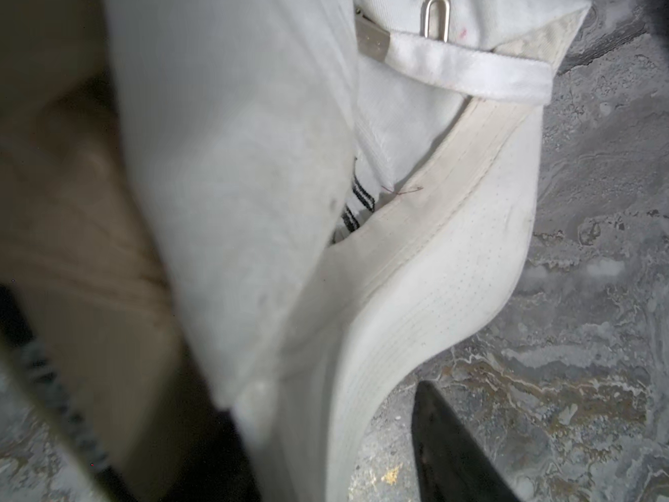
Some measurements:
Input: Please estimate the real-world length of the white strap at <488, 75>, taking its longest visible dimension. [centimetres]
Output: 7.6 centimetres.
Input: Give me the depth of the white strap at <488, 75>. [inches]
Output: Roughly 5.7 inches from the viewpoint.
